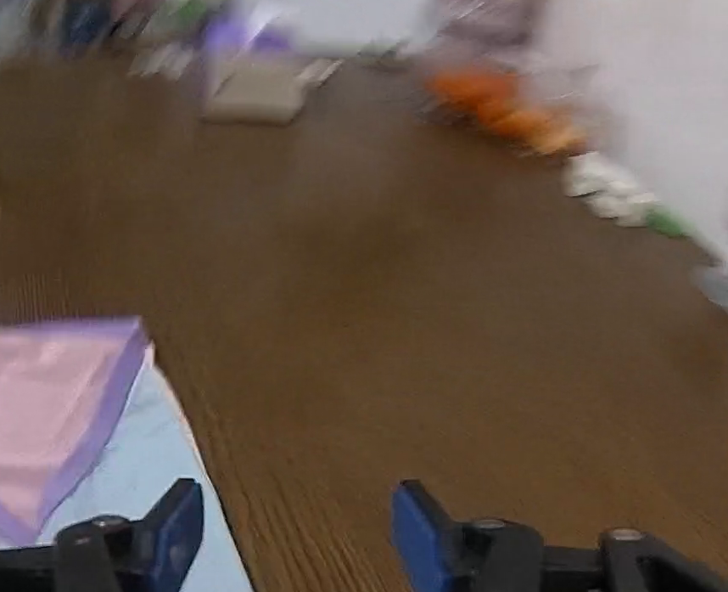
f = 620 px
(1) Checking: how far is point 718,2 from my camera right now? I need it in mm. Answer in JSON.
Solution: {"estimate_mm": 521}
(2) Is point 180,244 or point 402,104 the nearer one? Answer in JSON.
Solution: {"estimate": "point 180,244"}
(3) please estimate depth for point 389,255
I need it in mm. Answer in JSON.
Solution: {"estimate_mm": 431}
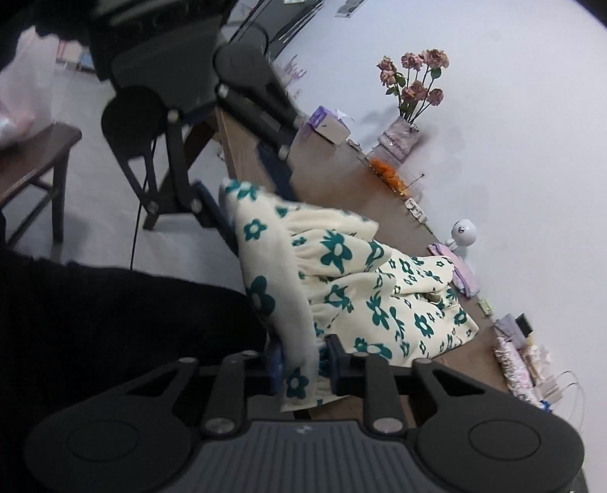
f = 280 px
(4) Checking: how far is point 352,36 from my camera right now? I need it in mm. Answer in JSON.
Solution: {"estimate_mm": 1687}
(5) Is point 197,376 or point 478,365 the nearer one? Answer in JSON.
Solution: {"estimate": "point 197,376"}
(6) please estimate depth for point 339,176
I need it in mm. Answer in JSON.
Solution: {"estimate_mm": 606}
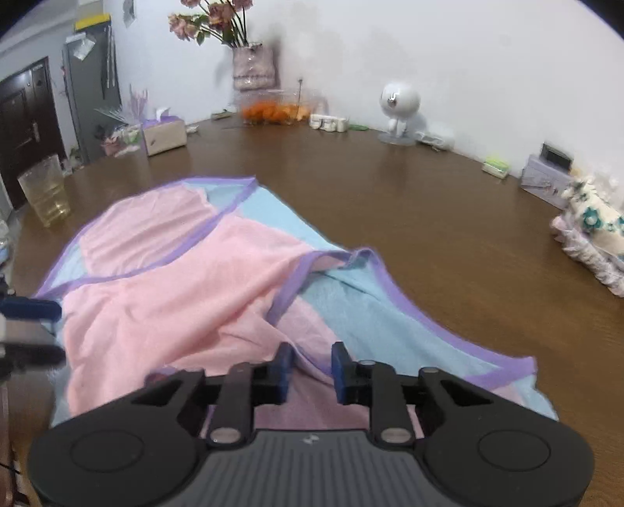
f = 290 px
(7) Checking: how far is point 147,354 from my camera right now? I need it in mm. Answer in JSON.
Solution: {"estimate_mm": 164}
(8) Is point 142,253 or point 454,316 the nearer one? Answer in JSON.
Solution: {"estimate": "point 454,316"}
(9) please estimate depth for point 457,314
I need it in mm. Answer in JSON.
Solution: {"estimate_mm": 188}
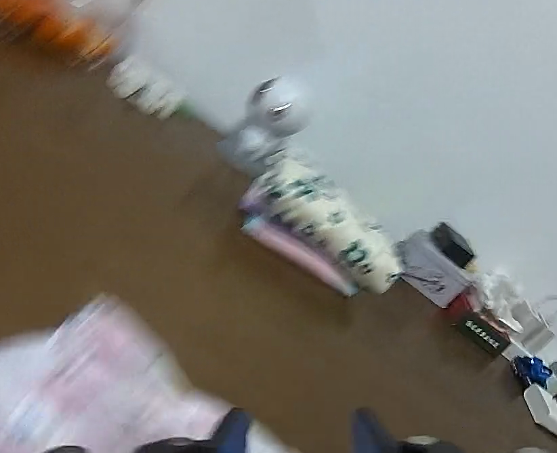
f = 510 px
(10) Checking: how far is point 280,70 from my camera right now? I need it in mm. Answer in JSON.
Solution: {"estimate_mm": 705}
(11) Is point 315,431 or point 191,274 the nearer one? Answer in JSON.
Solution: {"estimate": "point 315,431"}
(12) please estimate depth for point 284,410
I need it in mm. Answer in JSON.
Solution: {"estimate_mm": 338}
